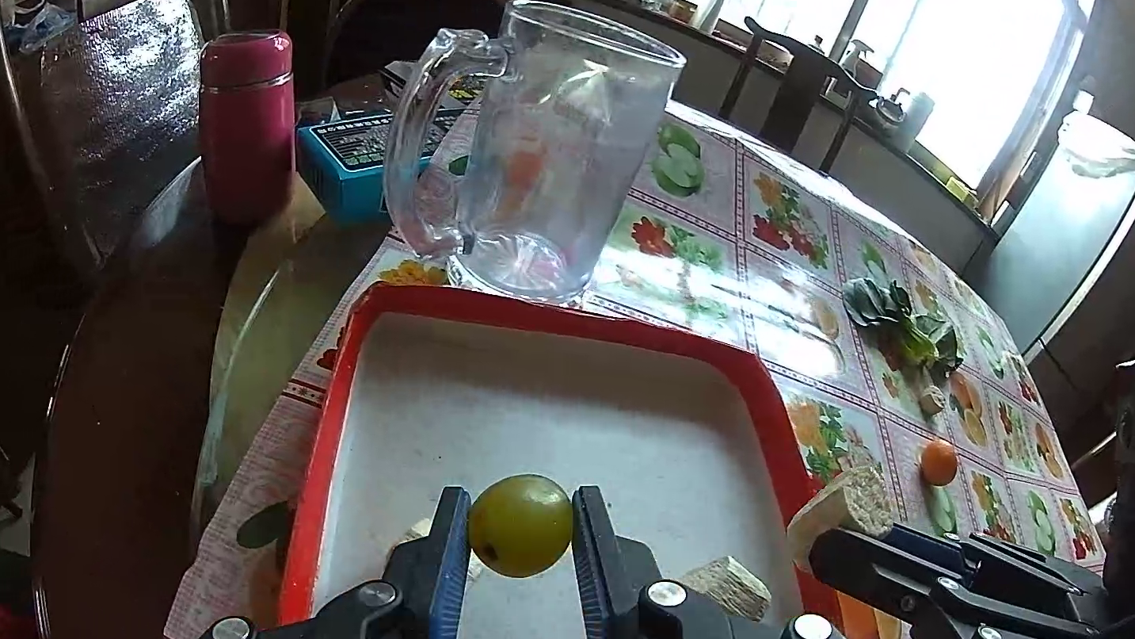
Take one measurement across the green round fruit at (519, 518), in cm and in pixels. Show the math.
Physical span ~ 2.6 cm
Edges: (519, 474), (519, 578)
Span in the image = 578 - 474 = 104 px
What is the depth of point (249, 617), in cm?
13.4
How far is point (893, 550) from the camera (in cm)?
10.5
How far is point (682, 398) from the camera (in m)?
0.239
